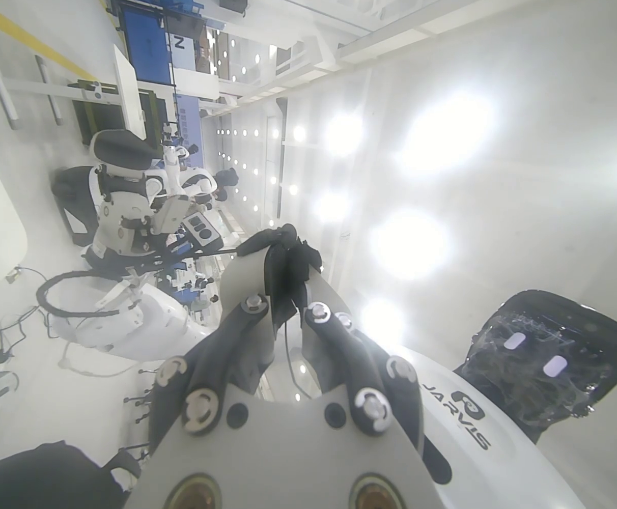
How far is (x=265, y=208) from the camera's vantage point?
6.948 meters

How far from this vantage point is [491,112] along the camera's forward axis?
9.189 ft

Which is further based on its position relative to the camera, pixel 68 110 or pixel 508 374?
pixel 68 110

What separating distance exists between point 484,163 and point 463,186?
0.323 metres

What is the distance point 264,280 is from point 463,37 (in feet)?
14.491

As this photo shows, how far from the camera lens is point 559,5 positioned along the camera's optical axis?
235.0cm

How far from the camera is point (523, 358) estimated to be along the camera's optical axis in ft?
1.304

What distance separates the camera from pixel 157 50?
159.32 inches

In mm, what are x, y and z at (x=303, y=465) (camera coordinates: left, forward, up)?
(2, 54, -50)

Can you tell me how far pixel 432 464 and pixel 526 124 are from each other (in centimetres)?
354.5

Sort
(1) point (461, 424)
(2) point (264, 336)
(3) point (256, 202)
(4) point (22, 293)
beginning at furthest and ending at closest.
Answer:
(3) point (256, 202) → (4) point (22, 293) → (1) point (461, 424) → (2) point (264, 336)

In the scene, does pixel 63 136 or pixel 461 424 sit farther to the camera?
pixel 63 136

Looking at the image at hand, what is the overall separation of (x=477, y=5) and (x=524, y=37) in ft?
2.310

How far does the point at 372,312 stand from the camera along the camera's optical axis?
15.359 ft

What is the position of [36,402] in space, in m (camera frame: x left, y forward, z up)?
(1.776, 1.347, -0.965)

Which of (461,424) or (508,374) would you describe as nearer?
(461,424)

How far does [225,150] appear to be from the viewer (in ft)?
22.555

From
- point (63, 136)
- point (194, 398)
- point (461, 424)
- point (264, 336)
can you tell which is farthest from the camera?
point (63, 136)

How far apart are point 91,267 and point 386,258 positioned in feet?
14.038

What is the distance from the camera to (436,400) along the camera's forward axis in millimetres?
276

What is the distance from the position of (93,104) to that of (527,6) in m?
4.486

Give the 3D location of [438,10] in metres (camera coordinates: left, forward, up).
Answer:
(-1.633, 3.008, 3.099)

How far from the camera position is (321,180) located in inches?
203.48
